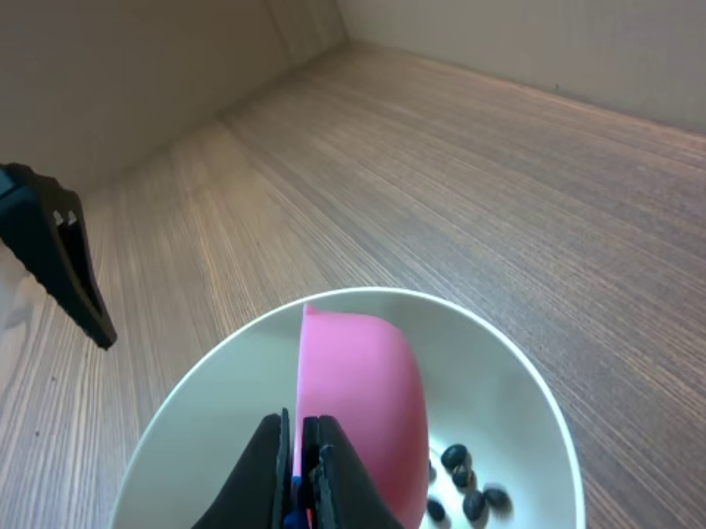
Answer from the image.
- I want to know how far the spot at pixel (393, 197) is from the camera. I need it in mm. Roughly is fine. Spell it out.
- Four hundred forty-two millimetres.
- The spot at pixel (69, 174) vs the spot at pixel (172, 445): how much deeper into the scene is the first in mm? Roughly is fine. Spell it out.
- Five hundred forty-five millimetres.
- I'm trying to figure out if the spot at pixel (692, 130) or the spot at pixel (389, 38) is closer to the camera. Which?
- The spot at pixel (692, 130).
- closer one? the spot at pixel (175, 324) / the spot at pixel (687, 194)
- The spot at pixel (687, 194).
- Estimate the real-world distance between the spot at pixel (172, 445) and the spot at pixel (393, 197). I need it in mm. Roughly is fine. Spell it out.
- Two hundred ninety-nine millimetres.
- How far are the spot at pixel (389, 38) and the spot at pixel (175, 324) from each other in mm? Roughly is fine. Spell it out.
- Five hundred thirty-one millimetres.
